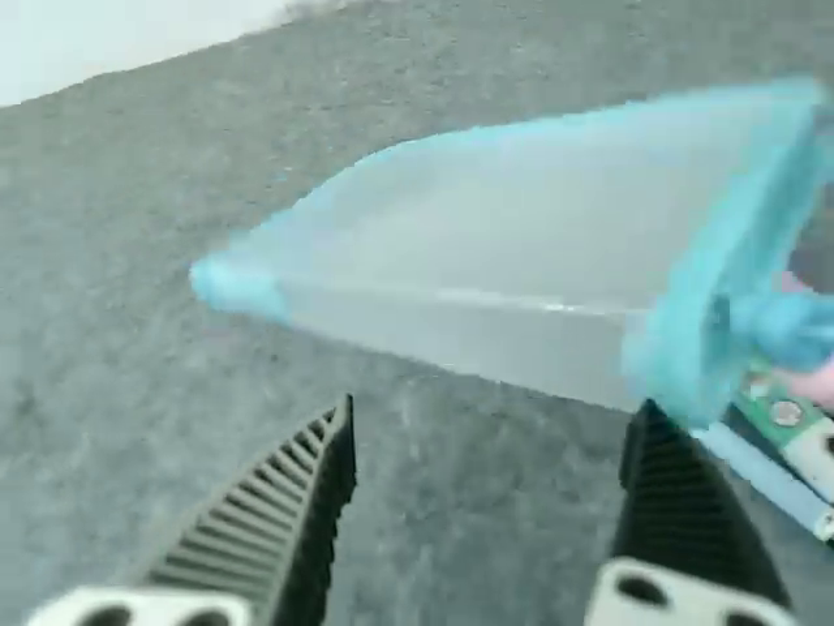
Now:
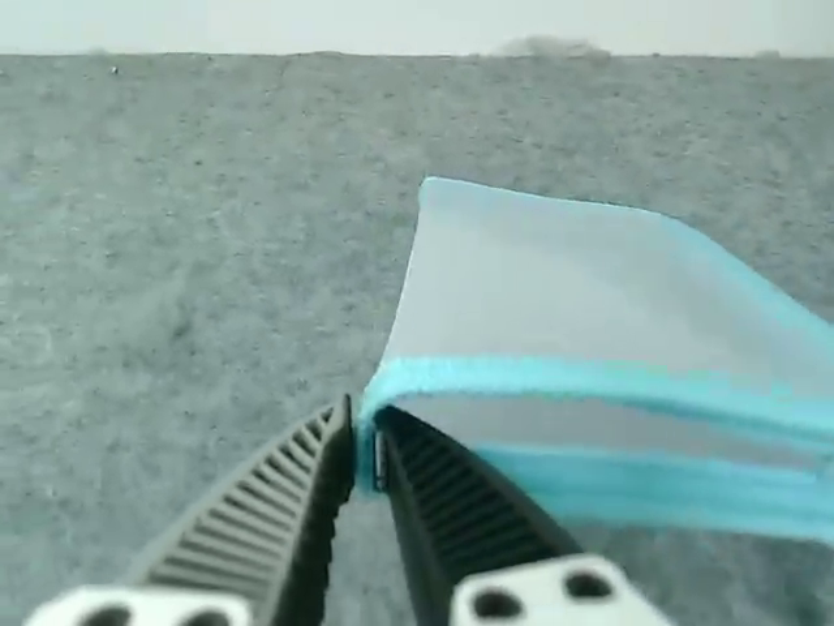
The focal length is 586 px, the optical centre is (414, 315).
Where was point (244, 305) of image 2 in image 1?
[82, 359]
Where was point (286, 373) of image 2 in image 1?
[140, 410]
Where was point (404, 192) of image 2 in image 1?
[210, 194]
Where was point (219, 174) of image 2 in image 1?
[24, 236]
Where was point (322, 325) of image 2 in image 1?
[164, 351]
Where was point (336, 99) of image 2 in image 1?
[122, 122]
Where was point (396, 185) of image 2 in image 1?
[202, 190]
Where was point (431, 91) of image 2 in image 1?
[214, 85]
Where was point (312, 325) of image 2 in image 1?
[154, 355]
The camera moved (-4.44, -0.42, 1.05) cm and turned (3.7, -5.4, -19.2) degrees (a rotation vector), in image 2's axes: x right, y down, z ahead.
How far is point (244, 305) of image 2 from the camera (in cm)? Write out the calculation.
Same point in image 1: (82, 359)
Lens distortion: small
With the camera's turn undone = (82, 359) rotated by (-3.7, 5.4, 19.2) degrees = (148, 296)
Parallax in x = 148 - 244 = -96 px
Pixels from centre = 148 - 414 = -266 px
Depth = (focal length × move right - pixels from centre × move ahead) / parallax = (586 × (-4.44) - (-266) × 1.05) / (-96) = (-2601.84 - (-279.3)) / (-96) = -2322.54 / (-96) = 24.2 cm
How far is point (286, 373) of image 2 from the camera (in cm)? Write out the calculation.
Same point in image 1: (140, 410)
Lens distortion: small
With the camera's turn undone = (140, 410) rotated by (-3.7, 5.4, 19.2) degrees = (181, 360)
Parallax in x = 181 - 286 = -105 px
Pixels from centre = 181 - 414 = -233 px
Depth = (focal length × move right - pixels from centre × move ahead) / parallax = (586 × (-4.44) - (-233) × 1.05) / (-105) = (-2601.84 - (-244.65)) / (-105) = -2357.19 / (-105) = 22.4 cm
